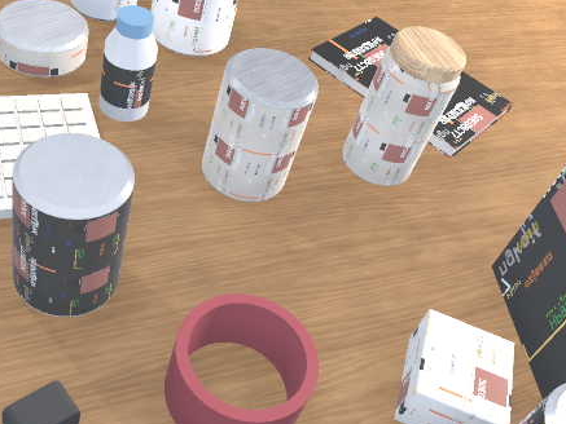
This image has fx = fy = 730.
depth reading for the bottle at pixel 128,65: 59.7 cm
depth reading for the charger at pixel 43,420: 41.9 cm
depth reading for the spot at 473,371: 50.6 cm
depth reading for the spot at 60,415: 42.4 cm
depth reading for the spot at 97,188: 43.3 cm
